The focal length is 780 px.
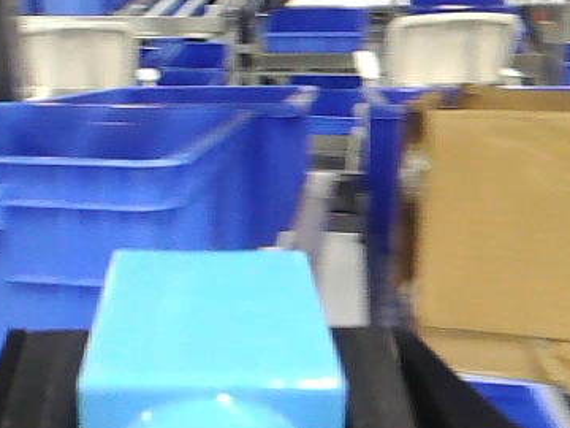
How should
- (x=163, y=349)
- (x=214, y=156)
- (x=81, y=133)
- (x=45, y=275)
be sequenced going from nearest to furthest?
(x=163, y=349) → (x=45, y=275) → (x=214, y=156) → (x=81, y=133)

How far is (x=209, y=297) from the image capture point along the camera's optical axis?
0.345ft

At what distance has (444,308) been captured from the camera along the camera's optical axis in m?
0.535

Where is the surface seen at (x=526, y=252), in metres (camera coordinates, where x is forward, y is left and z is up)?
(0.518, -0.151, -0.024)

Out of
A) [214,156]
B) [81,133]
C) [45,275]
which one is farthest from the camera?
[81,133]

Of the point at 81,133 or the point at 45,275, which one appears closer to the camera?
the point at 45,275

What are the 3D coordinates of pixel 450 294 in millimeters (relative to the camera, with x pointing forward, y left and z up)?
(532, -107, -52)

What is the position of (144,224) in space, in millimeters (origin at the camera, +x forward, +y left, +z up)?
(455, 82, -6)

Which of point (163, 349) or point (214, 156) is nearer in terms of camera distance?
point (163, 349)

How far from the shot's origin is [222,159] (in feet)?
1.957

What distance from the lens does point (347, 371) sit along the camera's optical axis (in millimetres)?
105

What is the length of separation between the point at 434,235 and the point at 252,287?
43.0 centimetres

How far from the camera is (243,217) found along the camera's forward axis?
0.768 metres

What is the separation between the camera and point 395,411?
9.7 cm

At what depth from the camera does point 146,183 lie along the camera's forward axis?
1.472 feet

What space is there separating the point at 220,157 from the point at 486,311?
0.214m

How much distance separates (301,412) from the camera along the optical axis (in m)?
0.091

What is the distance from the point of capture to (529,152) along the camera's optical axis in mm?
506

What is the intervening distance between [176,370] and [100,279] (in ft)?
1.322

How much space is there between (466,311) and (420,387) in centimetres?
44.5

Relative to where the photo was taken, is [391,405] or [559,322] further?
[559,322]

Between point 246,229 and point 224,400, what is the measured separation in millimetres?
699

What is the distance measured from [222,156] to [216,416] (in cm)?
51.3
